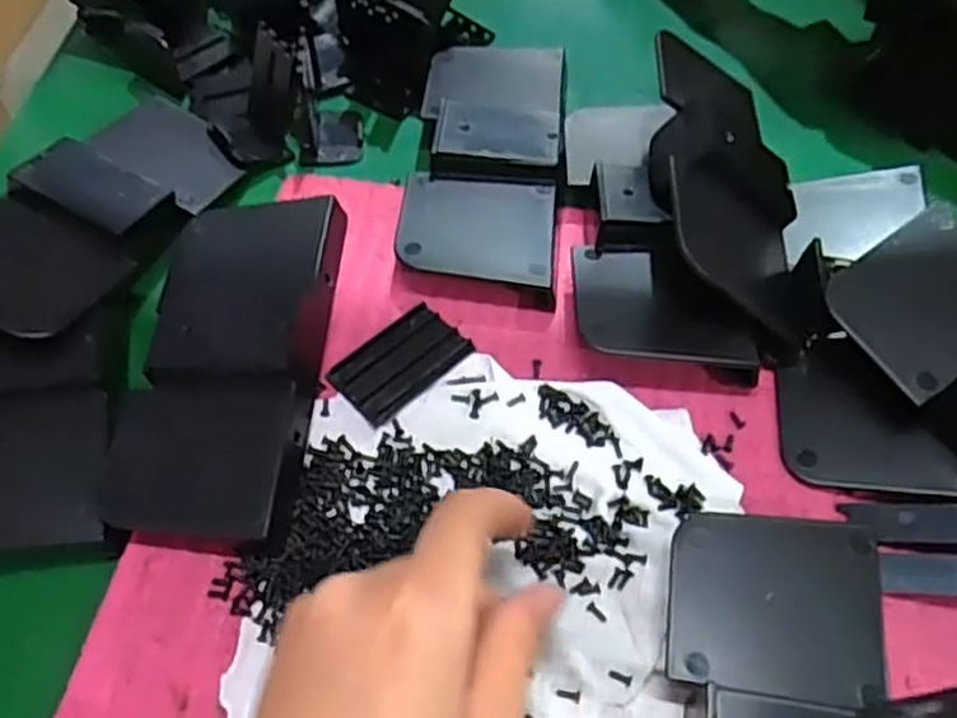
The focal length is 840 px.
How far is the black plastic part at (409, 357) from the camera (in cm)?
35.5
